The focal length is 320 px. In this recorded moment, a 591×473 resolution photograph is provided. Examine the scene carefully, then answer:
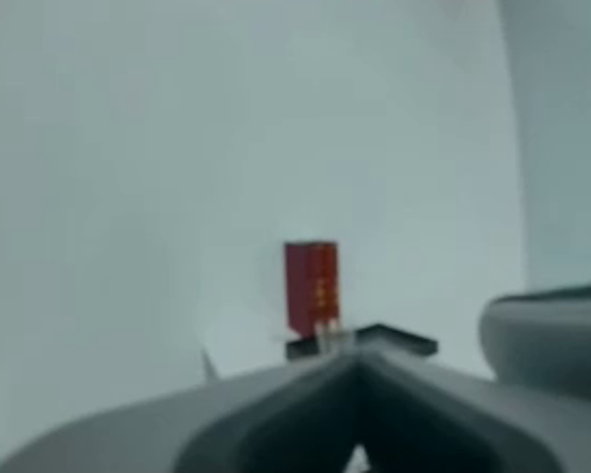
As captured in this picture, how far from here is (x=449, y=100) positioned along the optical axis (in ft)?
4.375

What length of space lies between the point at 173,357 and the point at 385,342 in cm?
57.2

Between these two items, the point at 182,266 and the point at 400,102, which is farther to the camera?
the point at 400,102

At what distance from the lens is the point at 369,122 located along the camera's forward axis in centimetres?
113.7

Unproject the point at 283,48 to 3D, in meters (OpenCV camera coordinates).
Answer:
(-0.056, -0.621, 0.982)

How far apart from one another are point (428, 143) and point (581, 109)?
646 mm

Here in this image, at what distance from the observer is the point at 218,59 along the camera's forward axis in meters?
0.899

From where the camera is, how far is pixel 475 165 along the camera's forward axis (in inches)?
52.42

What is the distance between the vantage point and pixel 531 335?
3.11 inches

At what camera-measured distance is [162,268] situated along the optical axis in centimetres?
86.6

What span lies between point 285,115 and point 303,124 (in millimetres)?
65

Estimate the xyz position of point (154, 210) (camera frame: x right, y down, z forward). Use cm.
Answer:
(-37.6, -6.3, 85.2)

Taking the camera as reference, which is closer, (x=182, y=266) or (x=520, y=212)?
(x=182, y=266)

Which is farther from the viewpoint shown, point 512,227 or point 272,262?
point 512,227

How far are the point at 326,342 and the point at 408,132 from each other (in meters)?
0.940

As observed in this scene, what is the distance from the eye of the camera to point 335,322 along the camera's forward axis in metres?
0.686

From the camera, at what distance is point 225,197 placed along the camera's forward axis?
931 mm

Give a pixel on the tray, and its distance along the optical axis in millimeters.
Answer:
[393, 338], 825 millimeters
